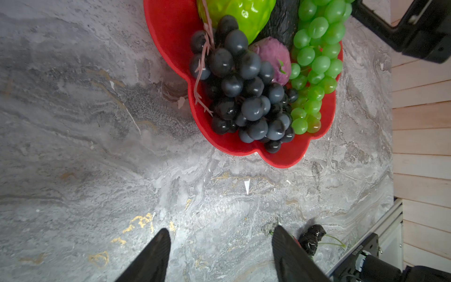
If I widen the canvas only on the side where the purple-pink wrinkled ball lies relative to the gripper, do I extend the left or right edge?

right

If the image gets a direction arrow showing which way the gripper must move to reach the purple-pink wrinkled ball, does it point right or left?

right

